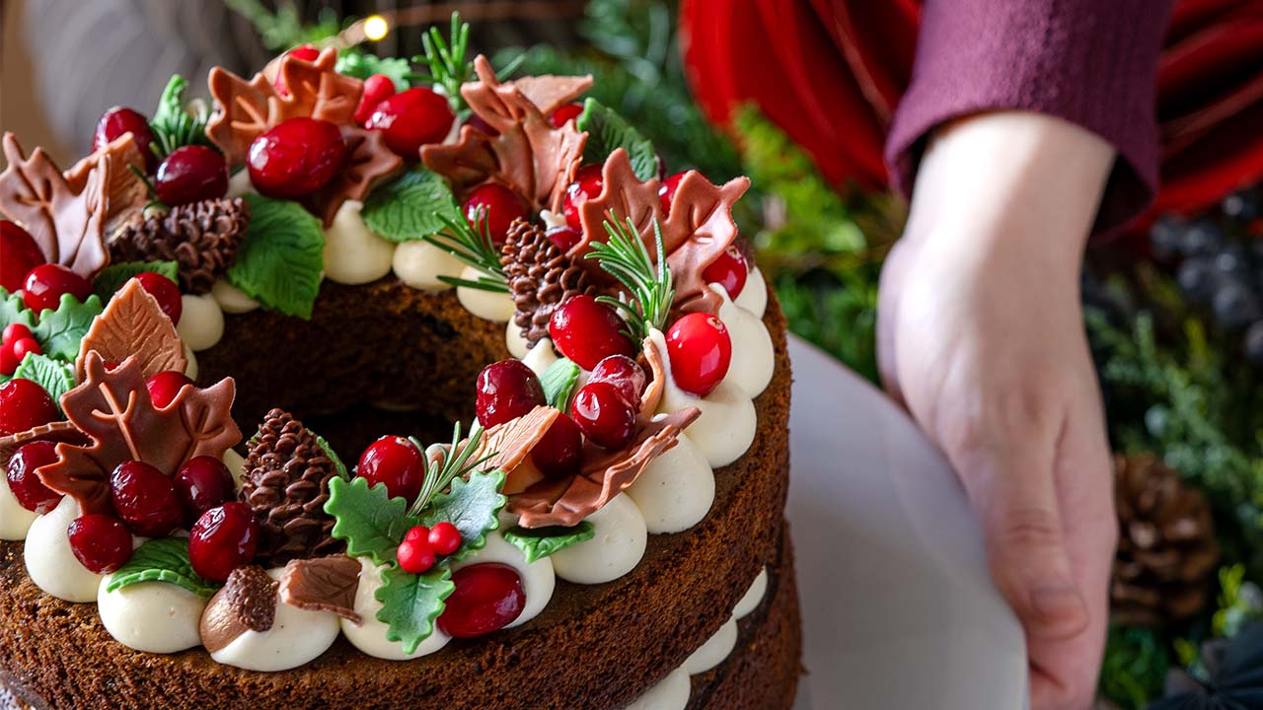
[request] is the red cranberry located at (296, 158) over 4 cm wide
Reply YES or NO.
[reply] NO
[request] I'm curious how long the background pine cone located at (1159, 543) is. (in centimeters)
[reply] 5.5 cm
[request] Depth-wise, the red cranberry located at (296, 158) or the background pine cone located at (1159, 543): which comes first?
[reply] the red cranberry
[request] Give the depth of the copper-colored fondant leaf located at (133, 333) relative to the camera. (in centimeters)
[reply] 46.4 cm
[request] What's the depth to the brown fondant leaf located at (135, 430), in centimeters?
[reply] 43.8 cm
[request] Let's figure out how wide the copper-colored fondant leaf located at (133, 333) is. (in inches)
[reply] 0.9 in
